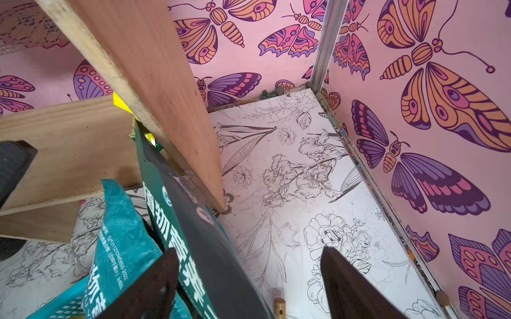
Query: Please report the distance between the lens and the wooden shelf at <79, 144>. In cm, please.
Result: ~29.6 centimeters.
